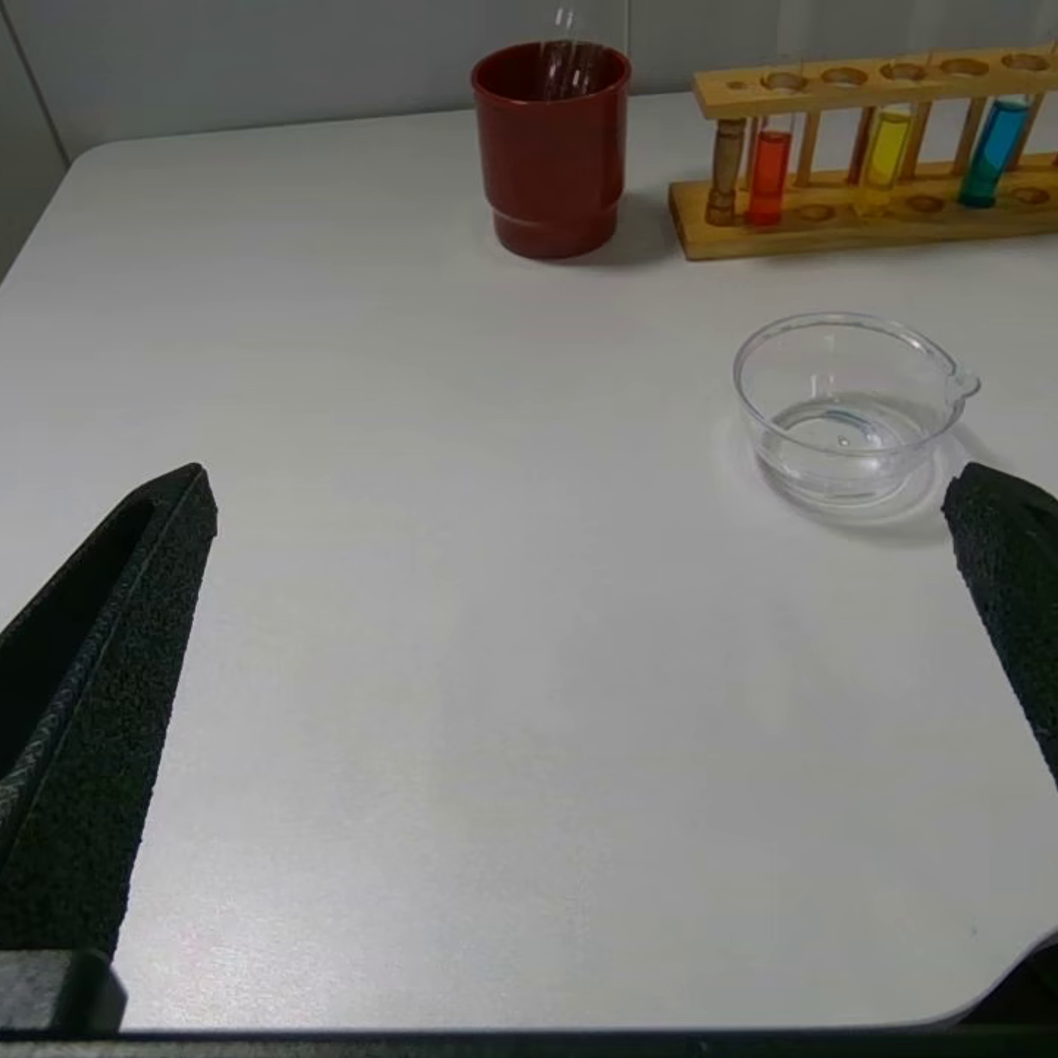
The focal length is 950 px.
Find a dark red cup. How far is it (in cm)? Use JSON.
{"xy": [553, 147], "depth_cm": 46.9}
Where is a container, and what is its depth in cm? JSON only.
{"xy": [853, 409], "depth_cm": 41.4}
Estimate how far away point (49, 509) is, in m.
0.412
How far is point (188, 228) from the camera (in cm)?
57.1
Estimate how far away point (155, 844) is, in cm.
29.9
